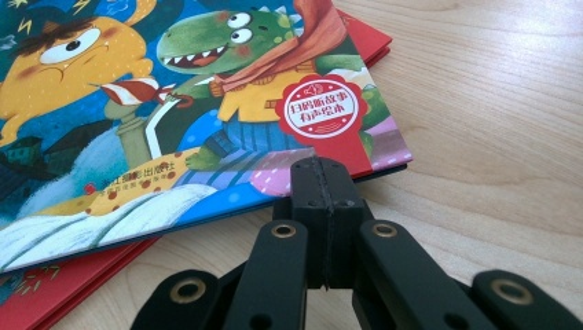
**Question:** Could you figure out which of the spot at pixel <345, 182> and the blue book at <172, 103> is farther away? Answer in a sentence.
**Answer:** From the camera's viewpoint, the farther of the spot at pixel <345, 182> and the blue book at <172, 103> is the blue book at <172, 103>.

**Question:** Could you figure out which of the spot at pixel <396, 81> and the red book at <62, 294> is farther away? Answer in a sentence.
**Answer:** From the camera's viewpoint, the farther of the spot at pixel <396, 81> and the red book at <62, 294> is the spot at pixel <396, 81>.

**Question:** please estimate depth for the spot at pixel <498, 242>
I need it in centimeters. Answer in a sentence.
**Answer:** The distance from the camera to the spot at pixel <498, 242> is 11.5 centimeters.

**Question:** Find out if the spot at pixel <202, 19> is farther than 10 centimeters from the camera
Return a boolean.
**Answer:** true

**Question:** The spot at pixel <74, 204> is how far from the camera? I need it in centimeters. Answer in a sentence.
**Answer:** The spot at pixel <74, 204> has a depth from the camera of 11.0 centimeters.

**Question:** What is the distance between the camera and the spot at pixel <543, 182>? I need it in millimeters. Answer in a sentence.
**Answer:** The spot at pixel <543, 182> sits 124 millimeters from the camera.

